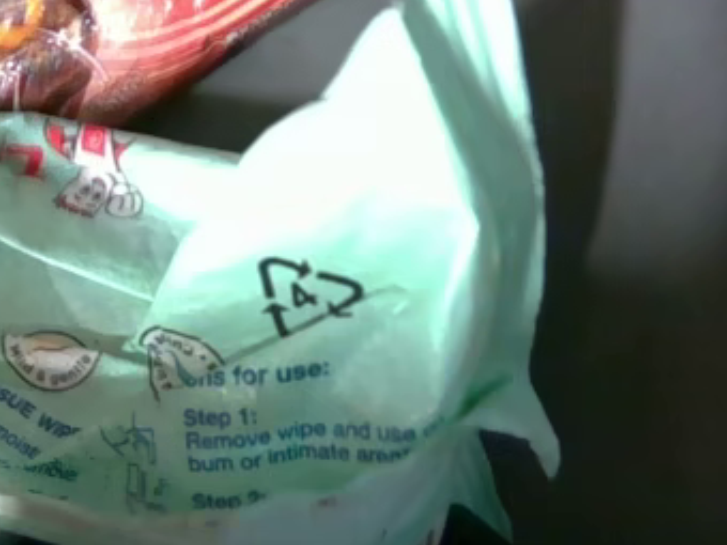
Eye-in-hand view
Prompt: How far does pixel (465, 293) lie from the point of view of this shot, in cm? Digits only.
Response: 7.2

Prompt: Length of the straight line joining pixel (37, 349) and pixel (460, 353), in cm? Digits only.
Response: 4.8

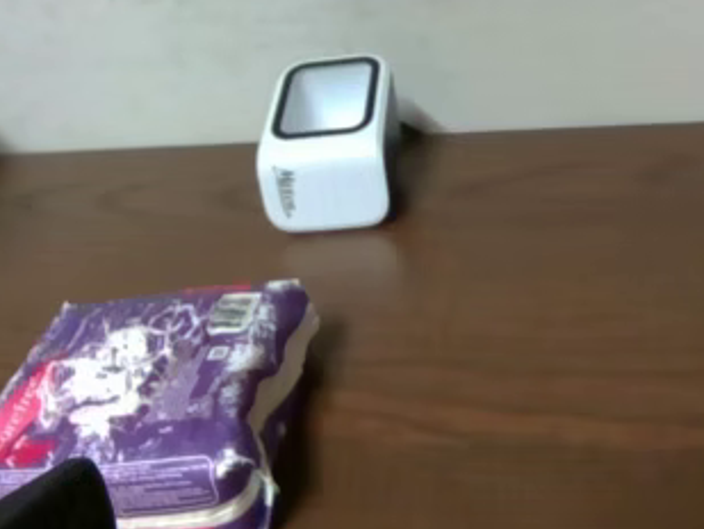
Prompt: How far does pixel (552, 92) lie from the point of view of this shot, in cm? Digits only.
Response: 57.9

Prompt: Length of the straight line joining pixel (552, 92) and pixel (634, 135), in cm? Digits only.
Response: 7.5

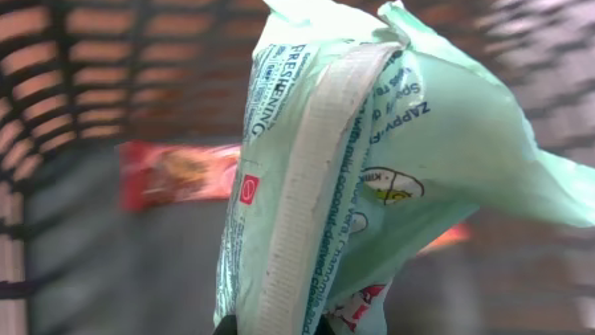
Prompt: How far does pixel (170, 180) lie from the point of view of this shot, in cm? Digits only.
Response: 30.3

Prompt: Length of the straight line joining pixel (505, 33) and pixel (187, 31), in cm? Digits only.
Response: 20.7

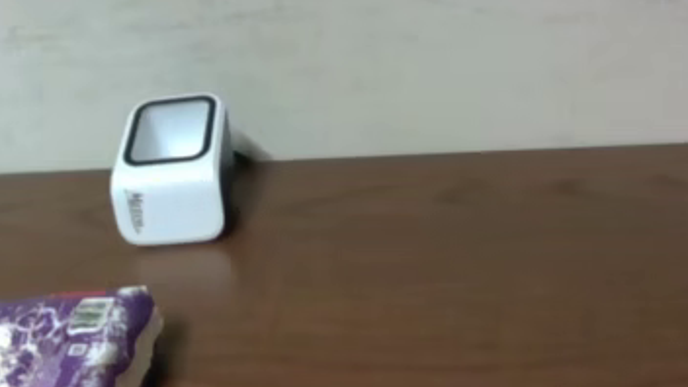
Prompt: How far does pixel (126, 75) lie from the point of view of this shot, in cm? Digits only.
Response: 61.7

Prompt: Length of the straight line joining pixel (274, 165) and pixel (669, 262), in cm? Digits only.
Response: 35.6

